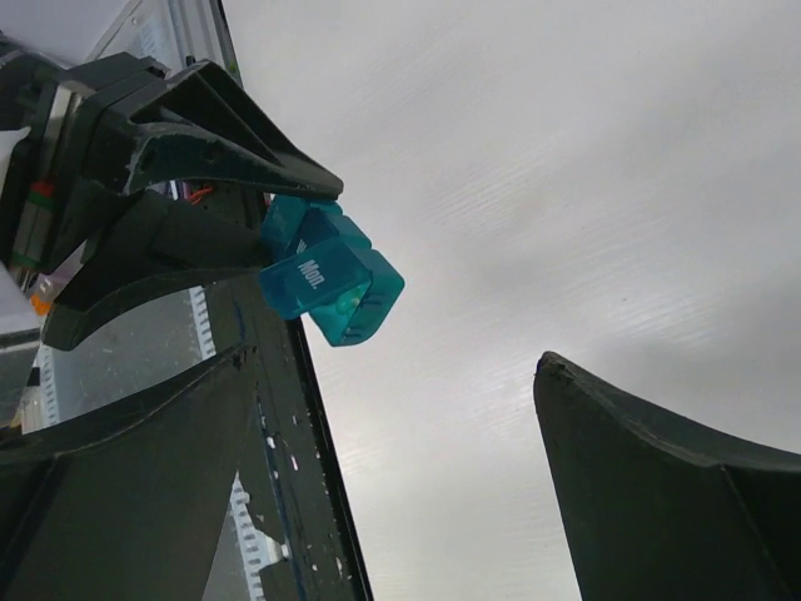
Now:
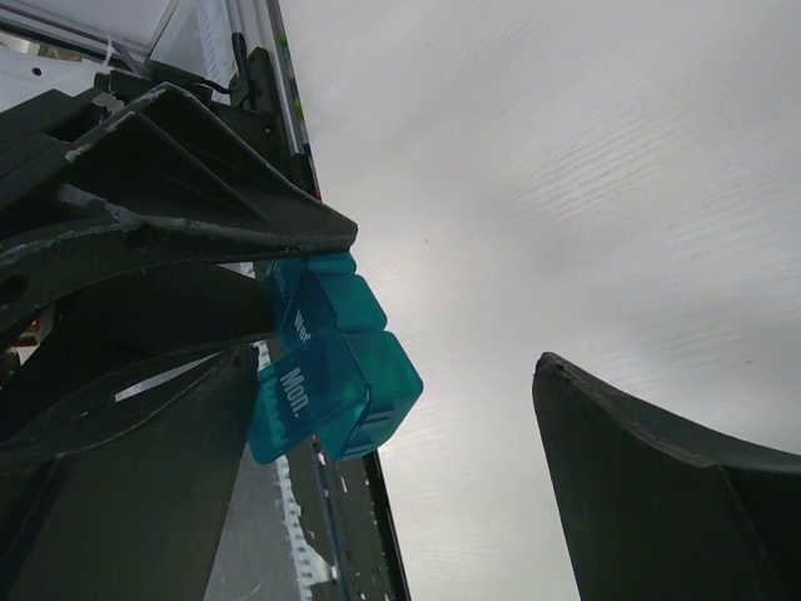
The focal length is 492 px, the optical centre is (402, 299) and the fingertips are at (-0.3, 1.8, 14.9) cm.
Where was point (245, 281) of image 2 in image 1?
[245, 231]
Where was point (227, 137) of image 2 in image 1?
[251, 103]
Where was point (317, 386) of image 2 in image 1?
[329, 270]
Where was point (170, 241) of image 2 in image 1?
[227, 160]
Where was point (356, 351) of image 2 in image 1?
[355, 252]
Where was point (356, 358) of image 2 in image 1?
[356, 256]
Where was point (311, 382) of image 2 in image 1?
[324, 268]
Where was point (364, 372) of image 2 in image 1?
[364, 264]
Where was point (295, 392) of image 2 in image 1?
[312, 274]
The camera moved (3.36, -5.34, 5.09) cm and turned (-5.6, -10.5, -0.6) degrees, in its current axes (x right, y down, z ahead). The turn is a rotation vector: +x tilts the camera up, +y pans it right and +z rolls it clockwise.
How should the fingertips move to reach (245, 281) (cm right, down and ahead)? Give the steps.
Match in image 1: (245, 231)
Lens distortion: small
Corrected for the turn = (245, 231) rotated by (5.6, 10.5, 0.6) degrees = (339, 184)
Disparity in y = 184 - 281 = -97 px
Pixels from centre = 184 - 299 = -115 px
Depth = (focal length * move down - pixels from centre * move ahead) / disparity = (492 * (-5.34) - (-115) * 5.09) / (-97) = (-2627.28 - (-585.35)) / (-97) = -2041.93 / (-97) = 21.1 cm
Right of the camera = (x - centre x) * depth / focal length = (245 - 402) * 21.1 / 492 = -6.7 cm
Down from the camera = (y - centre y) * depth / focal length = (281 - 299) * 21.1 / 492 = -0.8 cm
From the fingertips = (right, down, depth) - fingertips = (-6.7, -0.8, 21.1) - (-0.3, 1.8, 14.9) = (-6.4, -2.6, 6.2) cm
Between the fingers? no
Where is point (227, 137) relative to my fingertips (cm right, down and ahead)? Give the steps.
Match in image 1: (251, 103)
Lens distortion: small
Corrected for the turn = (251, 103) rotated by (5.6, 10.5, 0.6) degrees = (343, 53)
Disparity in x = 343 - 227 = 116 px
Pixels from centre = 343 - 402 = -59 px
Depth = (focal length * move right - pixels from centre * move ahead) / disparity = (492 * 3.36 - (-59) * 5.09) / 116 = (1653.12 - (-300.31)) / 116 = 1953.43 / 116 = 16.8 cm
Right of the camera = (x - centre x) * depth / focal length = (227 - 402) * 16.8 / 492 = -6.0 cm
Down from the camera = (y - centre y) * depth / focal length = (137 - 299) * 16.8 / 492 = -5.5 cm
From the fingertips = (right, down, depth) - fingertips = (-6.0, -5.5, 16.8) - (-0.3, 1.8, 14.9) = (-5.7, -7.3, 1.9) cm
Between the fingers? no
